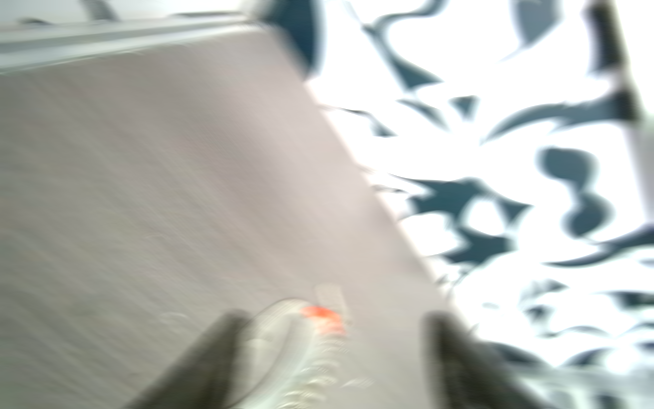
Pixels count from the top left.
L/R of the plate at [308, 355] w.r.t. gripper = left
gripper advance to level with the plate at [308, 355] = 9.6 cm
